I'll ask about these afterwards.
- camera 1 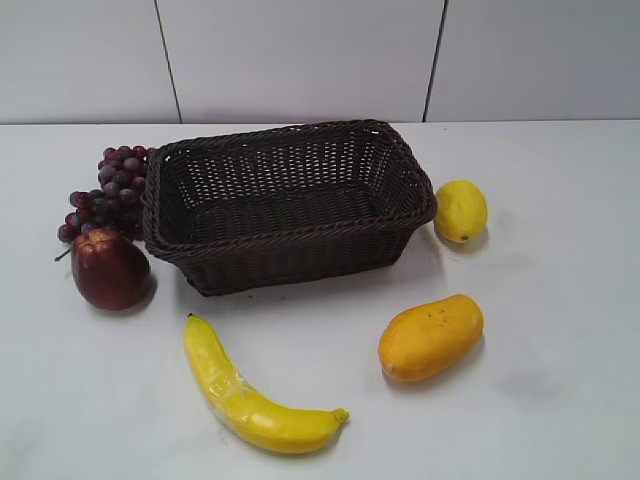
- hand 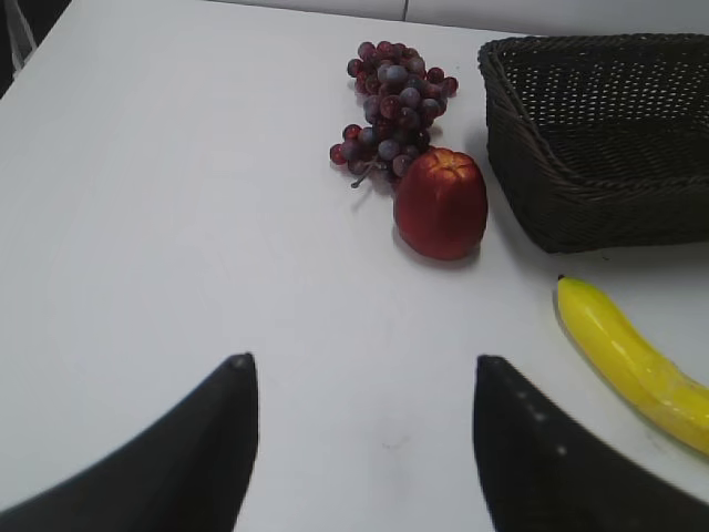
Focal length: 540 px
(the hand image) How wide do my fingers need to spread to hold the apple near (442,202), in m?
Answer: 0.073 m
